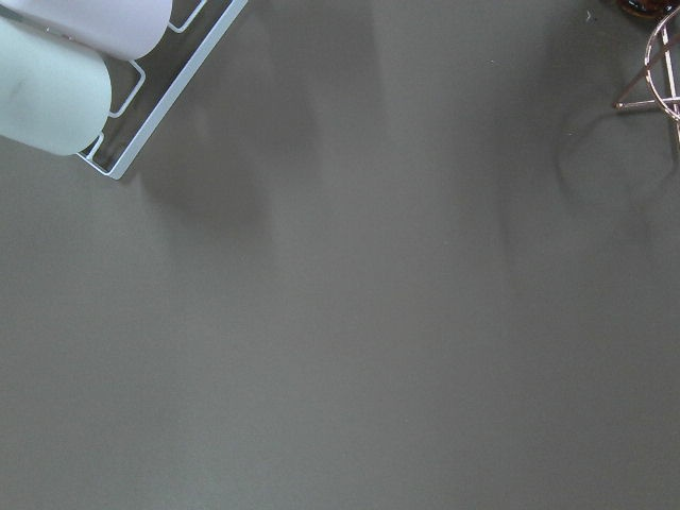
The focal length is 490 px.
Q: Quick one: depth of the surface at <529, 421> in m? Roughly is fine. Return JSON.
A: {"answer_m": 0.35}
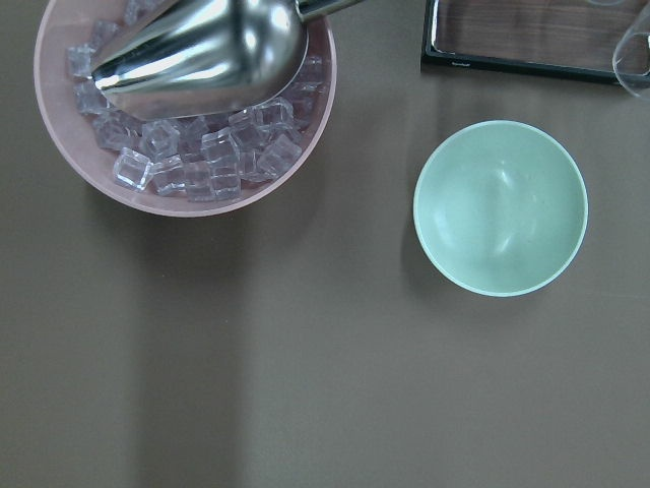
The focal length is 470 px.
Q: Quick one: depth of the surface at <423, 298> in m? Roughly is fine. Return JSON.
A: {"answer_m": 0.41}
